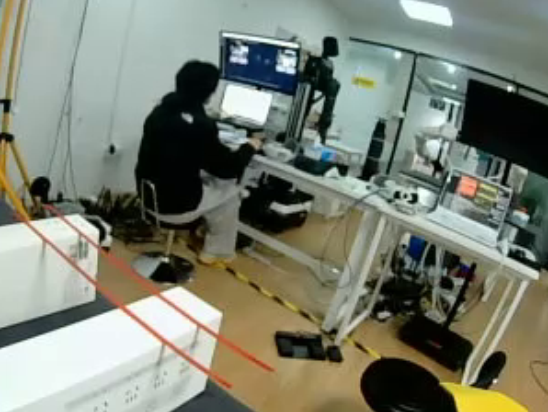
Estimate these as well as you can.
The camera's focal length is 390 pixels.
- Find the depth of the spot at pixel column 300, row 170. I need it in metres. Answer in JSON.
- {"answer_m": 1.96}
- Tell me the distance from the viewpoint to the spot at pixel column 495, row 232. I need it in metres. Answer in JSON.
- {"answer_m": 1.67}
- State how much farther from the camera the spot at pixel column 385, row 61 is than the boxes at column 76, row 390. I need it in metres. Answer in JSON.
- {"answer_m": 5.30}
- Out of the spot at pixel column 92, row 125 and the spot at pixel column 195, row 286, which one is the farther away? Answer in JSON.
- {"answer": "spot at pixel column 92, row 125"}
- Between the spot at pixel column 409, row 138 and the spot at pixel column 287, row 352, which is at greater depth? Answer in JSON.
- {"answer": "spot at pixel column 409, row 138"}
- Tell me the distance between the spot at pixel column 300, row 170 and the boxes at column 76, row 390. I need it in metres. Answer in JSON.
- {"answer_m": 1.79}
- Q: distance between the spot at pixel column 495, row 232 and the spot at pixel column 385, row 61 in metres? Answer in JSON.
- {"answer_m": 4.55}
